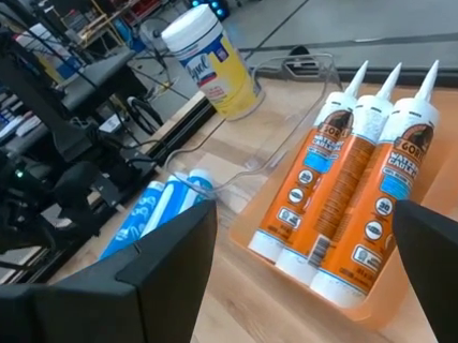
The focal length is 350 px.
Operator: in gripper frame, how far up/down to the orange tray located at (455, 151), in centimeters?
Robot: 5.8 down
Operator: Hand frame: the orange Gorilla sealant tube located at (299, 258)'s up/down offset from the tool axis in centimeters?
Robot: 16.4 down
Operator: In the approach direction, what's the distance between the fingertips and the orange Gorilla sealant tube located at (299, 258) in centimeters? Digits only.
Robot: 18.0
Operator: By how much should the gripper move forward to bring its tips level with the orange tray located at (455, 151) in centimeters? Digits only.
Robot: 19.6
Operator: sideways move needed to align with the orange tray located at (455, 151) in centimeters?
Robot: 15.7 right
